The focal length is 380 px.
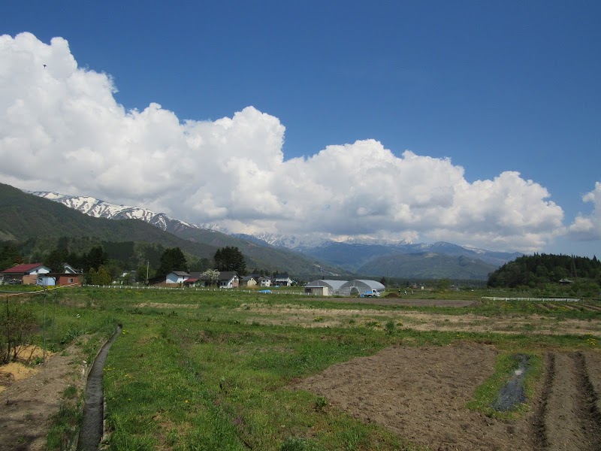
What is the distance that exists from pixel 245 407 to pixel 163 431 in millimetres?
2781

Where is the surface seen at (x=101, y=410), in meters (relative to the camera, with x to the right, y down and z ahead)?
(-6.46, 6.00, 12.21)

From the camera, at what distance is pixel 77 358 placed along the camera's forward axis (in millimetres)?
17703

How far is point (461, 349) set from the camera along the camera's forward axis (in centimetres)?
2355

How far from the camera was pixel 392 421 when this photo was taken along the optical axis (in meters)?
11.0

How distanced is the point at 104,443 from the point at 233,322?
2485cm

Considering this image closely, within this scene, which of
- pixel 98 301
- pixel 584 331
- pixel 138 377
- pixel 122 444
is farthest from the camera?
pixel 98 301

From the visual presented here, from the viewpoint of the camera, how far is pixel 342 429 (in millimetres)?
10344

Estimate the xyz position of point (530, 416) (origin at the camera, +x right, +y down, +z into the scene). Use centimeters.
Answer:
(748, 618, 1224)

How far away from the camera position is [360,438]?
9.77 meters

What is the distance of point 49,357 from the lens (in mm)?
18312

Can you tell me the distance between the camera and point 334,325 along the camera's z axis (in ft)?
113

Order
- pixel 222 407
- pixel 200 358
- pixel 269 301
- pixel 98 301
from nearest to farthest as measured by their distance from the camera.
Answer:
pixel 222 407
pixel 200 358
pixel 98 301
pixel 269 301

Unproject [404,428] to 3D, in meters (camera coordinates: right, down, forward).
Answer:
(2.90, 5.64, 10.50)

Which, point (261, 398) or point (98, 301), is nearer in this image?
point (261, 398)

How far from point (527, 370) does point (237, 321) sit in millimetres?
23919

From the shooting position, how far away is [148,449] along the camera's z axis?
8.80 m

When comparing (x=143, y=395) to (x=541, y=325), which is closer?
(x=143, y=395)

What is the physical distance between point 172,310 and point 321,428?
39.5 meters

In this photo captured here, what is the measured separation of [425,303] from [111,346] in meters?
58.1

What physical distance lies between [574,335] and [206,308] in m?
38.9

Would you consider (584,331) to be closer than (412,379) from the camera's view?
No

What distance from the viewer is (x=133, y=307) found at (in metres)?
47.7
